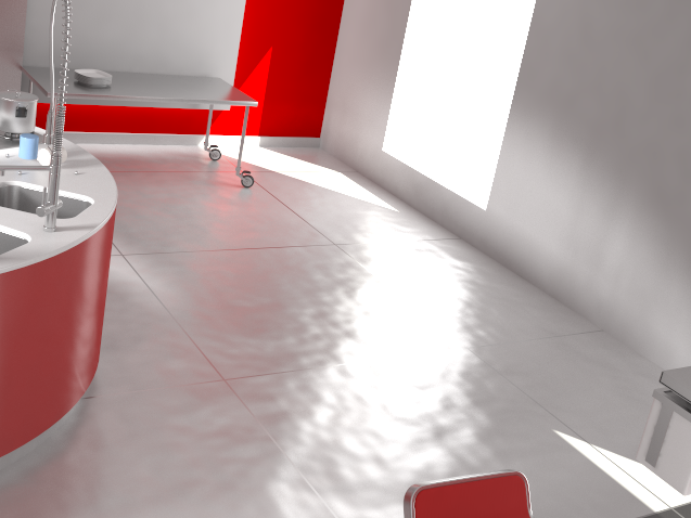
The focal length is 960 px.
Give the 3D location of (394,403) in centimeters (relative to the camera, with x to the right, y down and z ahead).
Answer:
(24, 70, 474)

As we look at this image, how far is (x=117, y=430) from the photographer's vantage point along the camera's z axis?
13.5 ft

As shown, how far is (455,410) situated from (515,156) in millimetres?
2441

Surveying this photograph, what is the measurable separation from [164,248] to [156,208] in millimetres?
709

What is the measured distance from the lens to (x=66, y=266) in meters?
3.64

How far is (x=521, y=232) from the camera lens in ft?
21.8

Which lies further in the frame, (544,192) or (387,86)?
(387,86)

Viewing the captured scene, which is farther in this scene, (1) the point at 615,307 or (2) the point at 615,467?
(1) the point at 615,307

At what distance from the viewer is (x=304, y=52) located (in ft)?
27.5

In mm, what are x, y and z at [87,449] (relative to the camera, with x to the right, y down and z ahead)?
(-1040, 764, 3963)

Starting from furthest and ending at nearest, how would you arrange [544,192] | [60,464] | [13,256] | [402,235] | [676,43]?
[402,235], [544,192], [676,43], [60,464], [13,256]

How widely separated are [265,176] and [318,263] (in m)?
1.75

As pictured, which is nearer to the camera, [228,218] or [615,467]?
[615,467]

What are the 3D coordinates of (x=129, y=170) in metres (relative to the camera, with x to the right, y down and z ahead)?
(-1.63, -0.67, 7.28)

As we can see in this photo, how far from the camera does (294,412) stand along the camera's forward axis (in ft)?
14.8

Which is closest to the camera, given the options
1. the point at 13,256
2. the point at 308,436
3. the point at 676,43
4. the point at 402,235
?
the point at 13,256

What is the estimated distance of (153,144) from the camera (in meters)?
8.01

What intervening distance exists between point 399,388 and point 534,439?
71cm

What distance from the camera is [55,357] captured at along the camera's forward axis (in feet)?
12.4

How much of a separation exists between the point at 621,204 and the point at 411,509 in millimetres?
3739

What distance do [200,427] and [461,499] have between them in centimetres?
184

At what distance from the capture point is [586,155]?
6.08m

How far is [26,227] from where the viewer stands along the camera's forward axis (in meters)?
3.69
